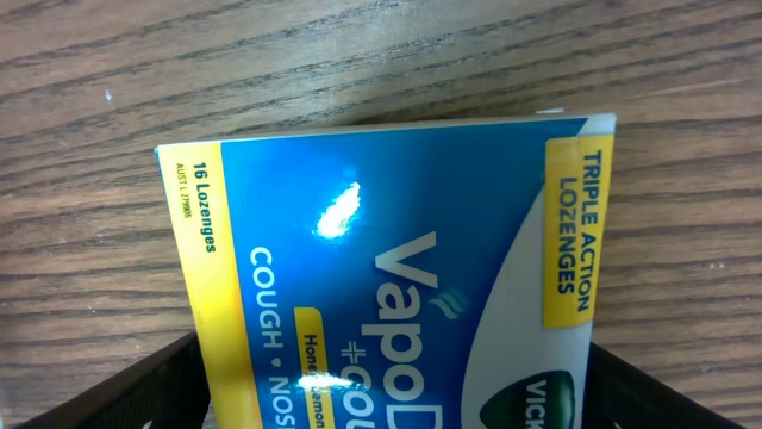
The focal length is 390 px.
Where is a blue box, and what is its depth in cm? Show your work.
Location: (381, 252)
Edges: (188, 289), (596, 271)
Apparent size = √((596 − 188)² + (289 − 271)²) = 408 px
Actual size ≈ 7.3 cm
Distance = focal length × actual size / apparent size = 390 × 7.3 / 408 = 7.0 cm
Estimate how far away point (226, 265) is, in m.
0.07
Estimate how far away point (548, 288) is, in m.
0.06
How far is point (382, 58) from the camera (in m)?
0.09
